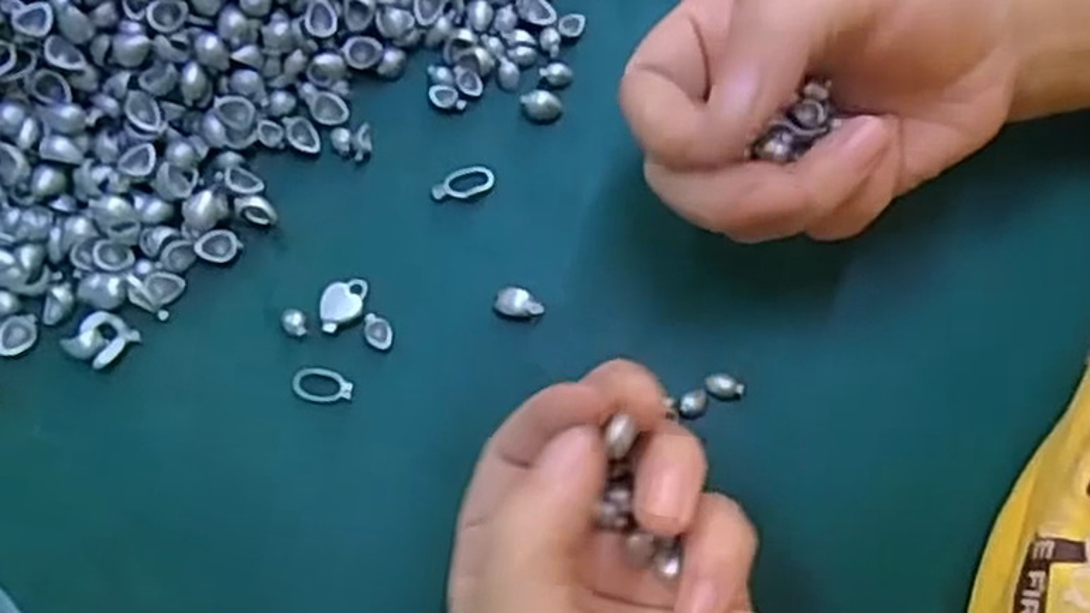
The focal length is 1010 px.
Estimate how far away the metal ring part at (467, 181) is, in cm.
32.2
